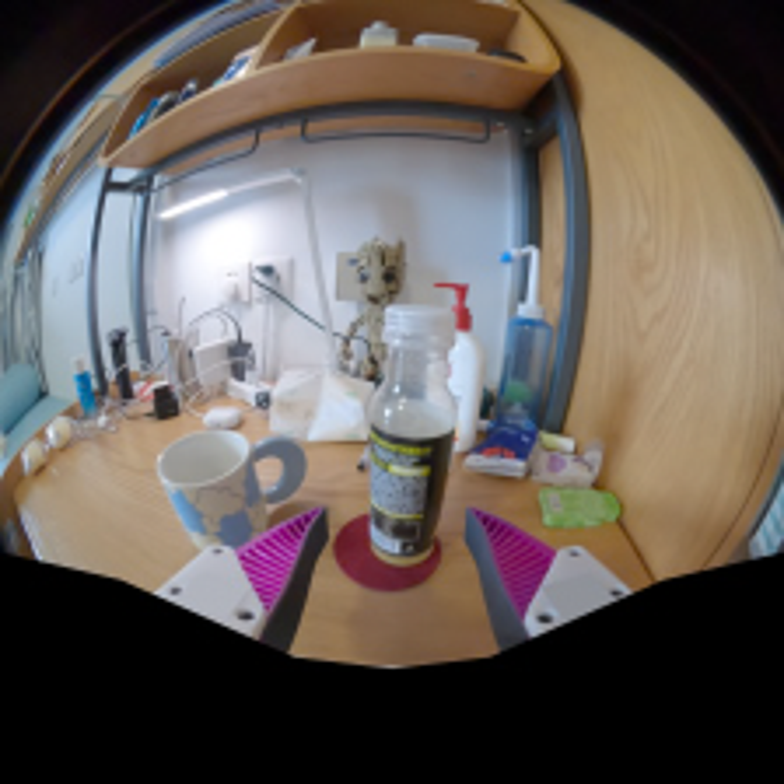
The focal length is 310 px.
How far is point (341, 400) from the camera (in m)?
0.375
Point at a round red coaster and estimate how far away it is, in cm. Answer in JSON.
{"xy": [355, 558], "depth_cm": 21.8}
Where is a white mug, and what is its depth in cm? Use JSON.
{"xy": [225, 509], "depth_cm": 18.2}
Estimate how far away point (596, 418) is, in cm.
31.4
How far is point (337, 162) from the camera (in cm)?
45.6
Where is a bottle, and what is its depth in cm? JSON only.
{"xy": [411, 414], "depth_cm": 16.7}
